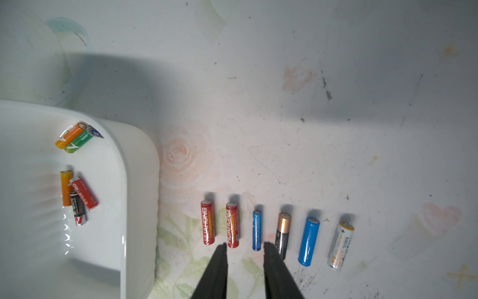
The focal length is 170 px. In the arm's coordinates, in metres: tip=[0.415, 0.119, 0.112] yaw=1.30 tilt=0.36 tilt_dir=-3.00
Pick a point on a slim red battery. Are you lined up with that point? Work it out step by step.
Slim red battery: at (231, 206)
Where the gripper would land: (253, 188)
Offset right in the image ≈ -0.023 m
Offset up in the image ≈ -0.017 m
Image right, in the arm's axes = (cos(yaw), sin(yaw)) = (cos(1.30), sin(1.30)) = (0.267, 0.964)
Image up, in the arm's axes = (-sin(yaw), cos(yaw)) = (-0.964, 0.267)
Move = offset right × image right + offset up × image up = -0.023 × (0.267, 0.964) + (-0.017) × (-0.964, 0.267) = (0.010, -0.027) m
New position = tip + move = (0.415, 0.119) + (0.010, -0.027) = (0.425, 0.092) m
Distance to move = √(0.010² + (-0.027)²) = 0.029 m
Lined up (within 0.02 m)? 0.029 ≥ 0.02, so no
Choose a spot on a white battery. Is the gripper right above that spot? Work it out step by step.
White battery: at (344, 232)
Where the gripper would land: (253, 188)
Offset right in the image ≈ 0.095 m
Offset up in the image ≈ -0.035 m
Image right, in the arm's axes = (cos(yaw), sin(yaw)) = (cos(1.30), sin(1.30)) = (0.267, 0.964)
Image up, in the arm's axes = (-sin(yaw), cos(yaw)) = (-0.964, 0.267)
Move = offset right × image right + offset up × image up = 0.095 × (0.267, 0.964) + (-0.035) × (-0.964, 0.267) = (0.059, 0.082) m
New position = tip + move = (0.415, 0.119) + (0.059, 0.082) = (0.474, 0.201) m
Distance to move = √(0.059² + 0.082²) = 0.101 m
Lined up (within 0.02 m)? 0.101 ≥ 0.02, so no
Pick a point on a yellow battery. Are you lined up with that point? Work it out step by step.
Yellow battery: at (65, 175)
Where the gripper would land: (253, 188)
Offset right in the image ≈ -0.237 m
Offset up in the image ≈ 0.007 m
Image right, in the arm's axes = (cos(yaw), sin(yaw)) = (cos(1.30), sin(1.30)) = (0.267, 0.964)
Image up, in the arm's axes = (-sin(yaw), cos(yaw)) = (-0.964, 0.267)
Move = offset right × image right + offset up × image up = -0.237 × (0.267, 0.964) + 0.007 × (-0.964, 0.267) = (-0.070, -0.227) m
New position = tip + move = (0.415, 0.119) + (-0.070, -0.227) = (0.345, -0.108) m
Distance to move = √((-0.070)² + (-0.227)²) = 0.238 m
Lined up (within 0.02 m)? 0.238 ≥ 0.02, so no
